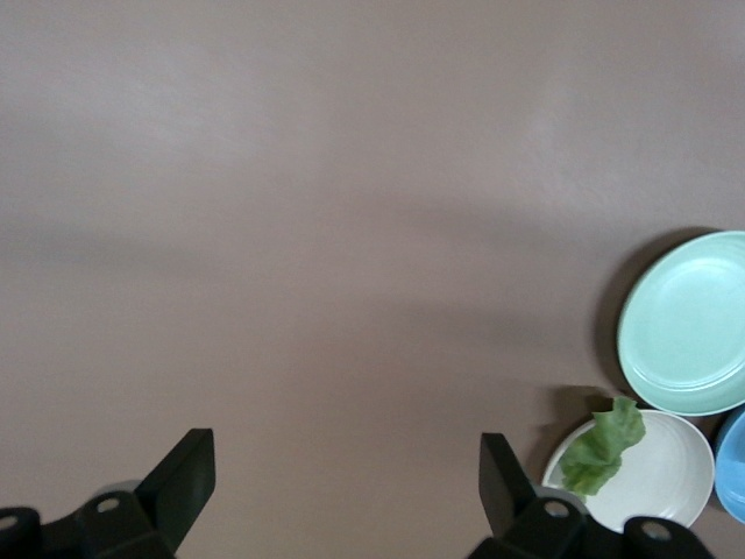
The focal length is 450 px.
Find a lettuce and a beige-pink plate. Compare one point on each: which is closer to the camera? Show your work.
Lettuce: pixel (602, 446), depth ~ 44.6 cm
Beige-pink plate: pixel (668, 478), depth ~ 50.7 cm
Comparison: 44.6 < 50.7
Answer: lettuce
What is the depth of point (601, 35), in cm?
39.6
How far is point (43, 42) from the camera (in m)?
0.37
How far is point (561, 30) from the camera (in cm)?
39.3
